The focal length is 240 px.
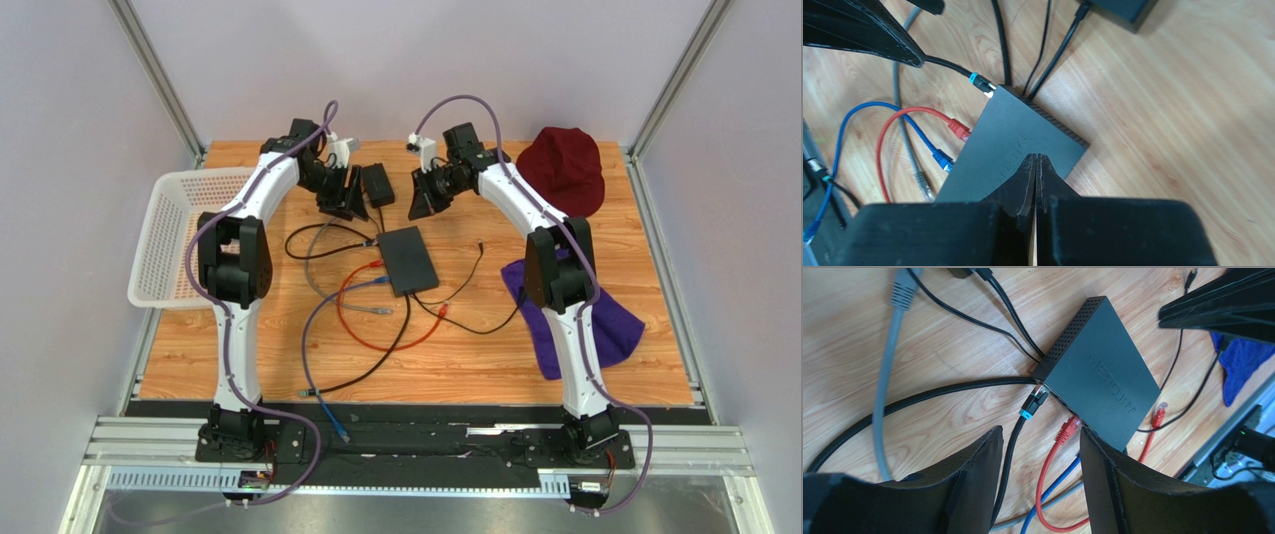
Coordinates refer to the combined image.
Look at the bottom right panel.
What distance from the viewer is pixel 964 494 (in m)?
0.077

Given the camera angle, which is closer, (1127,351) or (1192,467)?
(1127,351)

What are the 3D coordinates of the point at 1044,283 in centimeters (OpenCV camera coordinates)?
(0.1, -10.5, 21.0)

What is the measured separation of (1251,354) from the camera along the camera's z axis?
1.478ft

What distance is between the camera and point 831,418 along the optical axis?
16.5cm

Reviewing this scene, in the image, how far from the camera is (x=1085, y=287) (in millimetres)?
232

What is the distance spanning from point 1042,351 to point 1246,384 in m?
0.526

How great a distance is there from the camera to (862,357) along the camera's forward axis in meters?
0.162

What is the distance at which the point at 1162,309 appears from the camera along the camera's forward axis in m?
0.169

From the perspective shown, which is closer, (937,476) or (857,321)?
(937,476)

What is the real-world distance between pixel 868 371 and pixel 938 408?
0.055m

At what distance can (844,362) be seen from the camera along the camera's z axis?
0.517 feet

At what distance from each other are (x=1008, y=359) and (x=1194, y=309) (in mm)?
145

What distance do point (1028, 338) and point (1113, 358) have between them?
91 mm

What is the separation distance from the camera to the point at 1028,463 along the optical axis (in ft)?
0.891

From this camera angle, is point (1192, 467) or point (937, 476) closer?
point (937, 476)

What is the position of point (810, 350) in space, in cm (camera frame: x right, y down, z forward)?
(-14.4, -3.3, 14.7)
